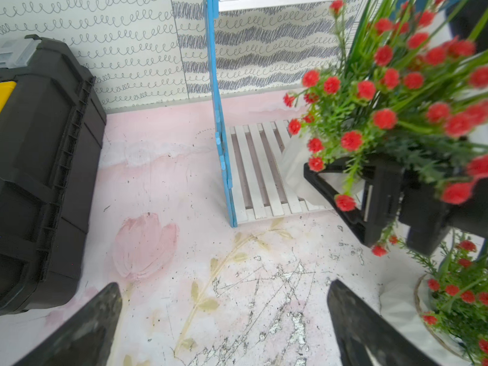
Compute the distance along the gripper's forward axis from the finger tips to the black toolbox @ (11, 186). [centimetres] About 14.1 centimetres, forward only.
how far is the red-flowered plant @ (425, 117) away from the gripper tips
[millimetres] 131 millimetres, roughly.
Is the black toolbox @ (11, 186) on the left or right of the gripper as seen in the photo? Hmm, left.
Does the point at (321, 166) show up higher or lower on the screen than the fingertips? In the shot, the point at (321, 166) appears higher than the fingertips.
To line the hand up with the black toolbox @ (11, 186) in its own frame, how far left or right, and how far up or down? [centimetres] Go 23.8 centimetres to the left and 2.8 centimetres down.
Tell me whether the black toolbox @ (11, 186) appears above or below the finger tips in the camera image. In the camera image, the black toolbox @ (11, 186) is above the finger tips.
